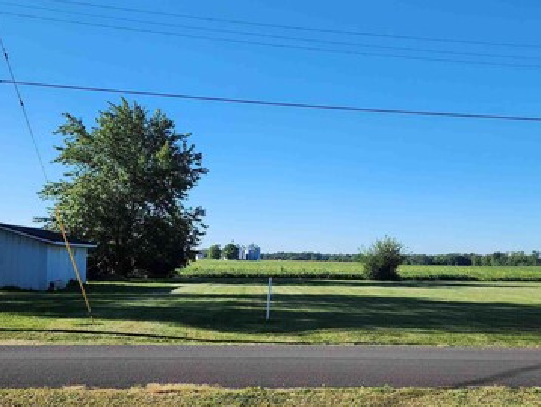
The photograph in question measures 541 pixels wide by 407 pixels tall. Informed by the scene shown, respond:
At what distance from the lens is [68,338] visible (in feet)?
41.9

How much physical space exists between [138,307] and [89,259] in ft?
95.6

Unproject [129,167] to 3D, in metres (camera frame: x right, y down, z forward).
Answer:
(-11.28, -2.80, 50.07)

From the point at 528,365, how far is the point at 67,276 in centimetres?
3102

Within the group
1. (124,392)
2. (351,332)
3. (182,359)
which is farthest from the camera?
(351,332)

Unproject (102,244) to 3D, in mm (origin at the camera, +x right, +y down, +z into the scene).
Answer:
(-13039, 3272, 48060)

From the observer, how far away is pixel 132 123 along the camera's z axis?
52250 mm

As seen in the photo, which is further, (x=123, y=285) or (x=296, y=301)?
(x=123, y=285)

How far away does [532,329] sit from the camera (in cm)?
1641

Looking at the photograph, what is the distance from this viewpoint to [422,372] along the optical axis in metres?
8.97

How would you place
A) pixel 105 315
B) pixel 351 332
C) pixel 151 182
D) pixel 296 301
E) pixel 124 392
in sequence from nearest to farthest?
pixel 124 392 → pixel 351 332 → pixel 105 315 → pixel 296 301 → pixel 151 182

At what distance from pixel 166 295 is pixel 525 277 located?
62.7m

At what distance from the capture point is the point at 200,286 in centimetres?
3961

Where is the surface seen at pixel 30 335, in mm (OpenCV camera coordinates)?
(-5122, 2844, 13186)

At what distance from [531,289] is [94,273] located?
34381mm

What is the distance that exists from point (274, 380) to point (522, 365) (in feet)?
14.9

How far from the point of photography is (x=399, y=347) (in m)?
12.2

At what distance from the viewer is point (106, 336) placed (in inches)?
517

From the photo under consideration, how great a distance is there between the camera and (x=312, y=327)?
15.5 m

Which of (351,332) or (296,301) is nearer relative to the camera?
(351,332)

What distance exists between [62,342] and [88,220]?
3650cm

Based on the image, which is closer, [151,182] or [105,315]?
[105,315]

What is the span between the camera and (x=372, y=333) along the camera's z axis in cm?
1450
